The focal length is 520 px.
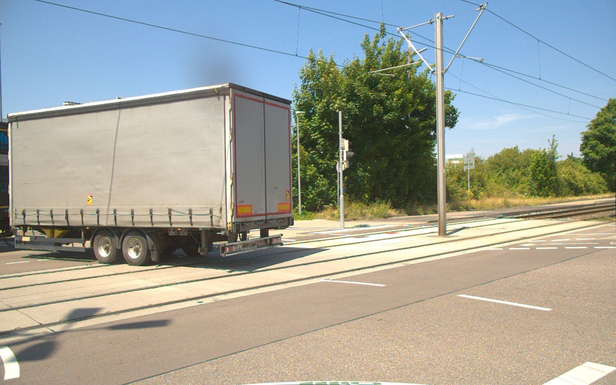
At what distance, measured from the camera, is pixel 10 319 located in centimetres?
717

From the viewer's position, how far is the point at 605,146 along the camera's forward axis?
2338 inches

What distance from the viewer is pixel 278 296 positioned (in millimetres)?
8204

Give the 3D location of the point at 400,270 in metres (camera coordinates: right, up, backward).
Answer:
(1.75, -1.54, -10.36)

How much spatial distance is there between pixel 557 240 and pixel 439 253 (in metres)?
4.20

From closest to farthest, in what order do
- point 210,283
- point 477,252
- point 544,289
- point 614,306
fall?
point 614,306 → point 544,289 → point 210,283 → point 477,252

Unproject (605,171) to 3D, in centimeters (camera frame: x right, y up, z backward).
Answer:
(3410, 198, -6043)

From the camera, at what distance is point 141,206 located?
11.9 metres

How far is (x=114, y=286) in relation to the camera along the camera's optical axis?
950 centimetres

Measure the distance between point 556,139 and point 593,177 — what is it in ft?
41.4

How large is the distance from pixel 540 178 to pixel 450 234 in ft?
113

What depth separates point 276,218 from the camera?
37.6 feet

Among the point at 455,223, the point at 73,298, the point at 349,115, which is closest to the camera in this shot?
the point at 73,298

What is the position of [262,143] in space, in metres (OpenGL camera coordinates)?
(-1.08, 0.93, -11.02)

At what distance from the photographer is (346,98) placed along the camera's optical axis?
30.3m

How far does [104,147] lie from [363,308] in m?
8.13

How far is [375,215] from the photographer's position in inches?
1147

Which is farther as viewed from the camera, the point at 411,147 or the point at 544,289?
the point at 411,147

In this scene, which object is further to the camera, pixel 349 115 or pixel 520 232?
pixel 349 115

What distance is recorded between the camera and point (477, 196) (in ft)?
129

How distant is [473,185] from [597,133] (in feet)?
92.3

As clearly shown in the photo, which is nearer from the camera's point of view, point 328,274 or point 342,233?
point 328,274

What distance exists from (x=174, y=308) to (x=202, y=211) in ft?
11.5
